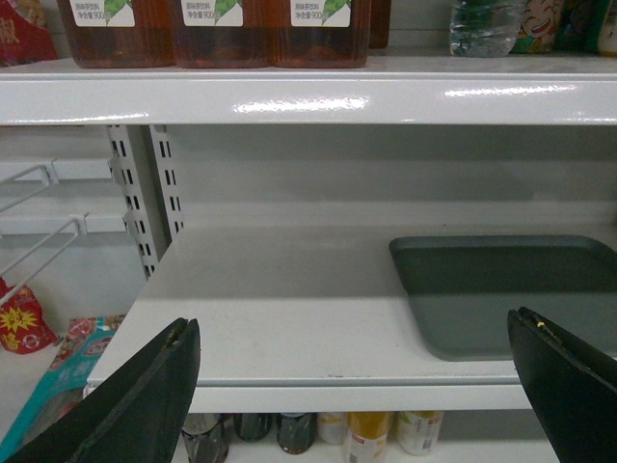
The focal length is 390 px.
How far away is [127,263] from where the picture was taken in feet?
2.37

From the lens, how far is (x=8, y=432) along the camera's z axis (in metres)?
0.57

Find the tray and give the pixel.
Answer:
[511,294]

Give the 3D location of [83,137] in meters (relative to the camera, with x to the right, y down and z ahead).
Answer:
(-0.361, -0.155, 0.595)

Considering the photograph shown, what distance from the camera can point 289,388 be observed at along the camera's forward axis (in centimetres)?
39.5

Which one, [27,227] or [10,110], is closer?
[10,110]

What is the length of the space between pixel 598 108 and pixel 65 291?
0.84 m

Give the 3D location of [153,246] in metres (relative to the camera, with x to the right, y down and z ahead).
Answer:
(-0.301, 0.015, 0.713)

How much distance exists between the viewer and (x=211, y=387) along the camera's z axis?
0.39 metres

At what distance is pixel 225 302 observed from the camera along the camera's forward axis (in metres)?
0.51

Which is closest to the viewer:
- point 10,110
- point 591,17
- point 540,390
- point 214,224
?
point 540,390

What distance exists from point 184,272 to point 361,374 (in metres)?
0.31

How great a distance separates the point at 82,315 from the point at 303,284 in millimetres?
511

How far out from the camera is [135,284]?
743 mm

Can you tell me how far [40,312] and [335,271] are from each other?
58.3cm

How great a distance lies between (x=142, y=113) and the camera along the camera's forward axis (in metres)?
0.25

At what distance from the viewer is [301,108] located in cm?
25.4

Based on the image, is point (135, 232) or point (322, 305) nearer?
point (322, 305)
